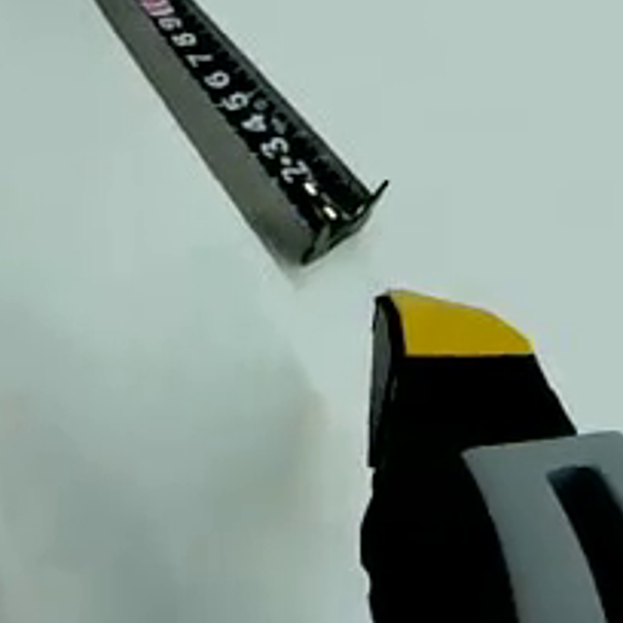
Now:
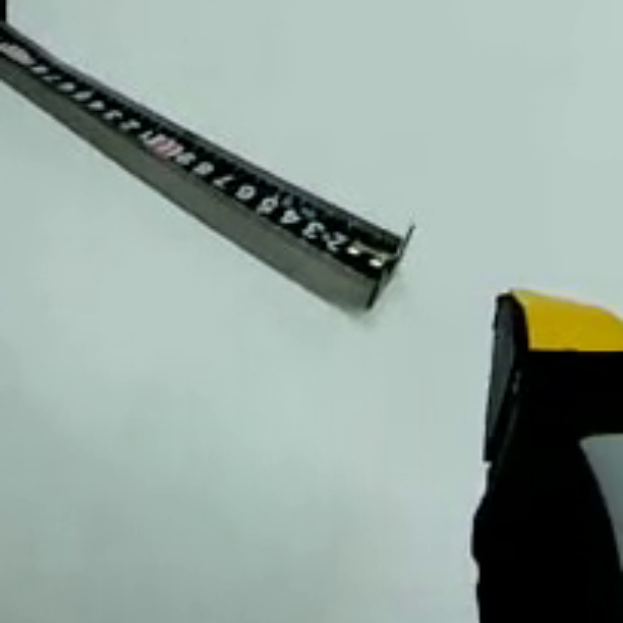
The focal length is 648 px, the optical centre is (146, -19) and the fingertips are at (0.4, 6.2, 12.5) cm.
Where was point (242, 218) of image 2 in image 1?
[203, 108]
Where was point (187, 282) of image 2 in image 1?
[118, 161]
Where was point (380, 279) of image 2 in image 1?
[322, 235]
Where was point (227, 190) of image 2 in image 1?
[197, 71]
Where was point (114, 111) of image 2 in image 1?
out of view
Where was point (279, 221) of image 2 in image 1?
[239, 124]
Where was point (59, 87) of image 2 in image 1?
out of view
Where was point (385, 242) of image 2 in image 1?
[349, 190]
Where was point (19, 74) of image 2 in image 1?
out of view
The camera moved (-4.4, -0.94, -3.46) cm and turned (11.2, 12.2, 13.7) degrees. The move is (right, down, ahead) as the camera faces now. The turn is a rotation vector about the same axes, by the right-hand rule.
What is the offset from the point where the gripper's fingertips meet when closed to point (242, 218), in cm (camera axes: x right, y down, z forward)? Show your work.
Match in image 1: (203, 108)
Lens distortion: large, but it mostly cancels out here
With the camera's turn undone = (203, 108) rotated by (-11.2, -12.2, -13.7) degrees = (111, 244)
Parallax in x = 111 - 242 = -131 px
Pixels from centre = 111 - 146 = -35 px
Depth = (focal length * move right - pixels from centre * move ahead) / parallax = (648 * (-4.4) - (-35) * (-3.46)) / (-131) = (-2851.2 - 121.1) / (-131) = -2972.3 / (-131) = 22.7 cm
Right of the camera ≈ 3.6 cm
Down from the camera ≈ 8.8 cm
From the fingertips = (right, down, depth) - fingertips = (3.6, 8.8, 22.7) - (0.4, 6.2, 12.5) = (3.2, 2.6, 10.2) cm
Would the fingertips close on that exact spot? no
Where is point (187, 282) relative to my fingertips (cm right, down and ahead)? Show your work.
Match in image 1: (118, 161)
Lens distortion: large, but it mostly cancels out here
With the camera's turn undone = (118, 161) rotated by (-11.2, -12.2, -13.7) degrees = (35, 333)
Parallax in x = 35 - 187 = -152 px
Pixels from centre = 35 - 146 = -111 px
Depth = (focal length * move right - pixels from centre * move ahead) / parallax = (648 * (-4.4) - (-111) * (-3.46)) / (-152) = (-2851.2 - 384.06) / (-152) = -3235.26 / (-152) = 21.3 cm
Right of the camera ≈ 1.5 cm
Down from the camera ≈ 10.8 cm
From the fingertips = (right, down, depth) - fingertips = (1.5, 10.8, 21.3) - (0.4, 6.2, 12.5) = (1.1, 4.6, 8.8) cm
Would the fingertips close on that exact spot? no
